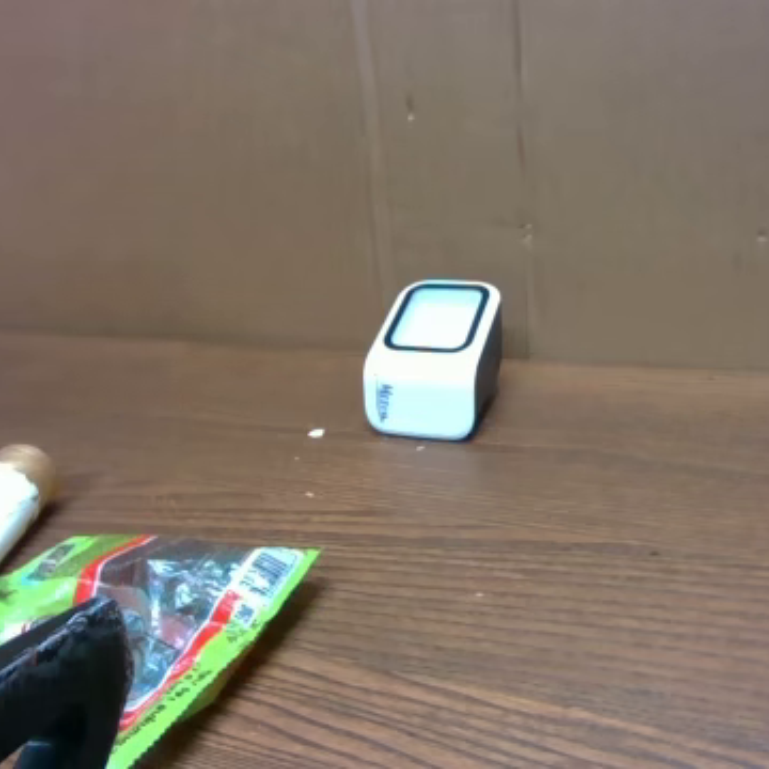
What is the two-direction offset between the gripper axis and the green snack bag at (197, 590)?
0.13m to the left, 0.17m down

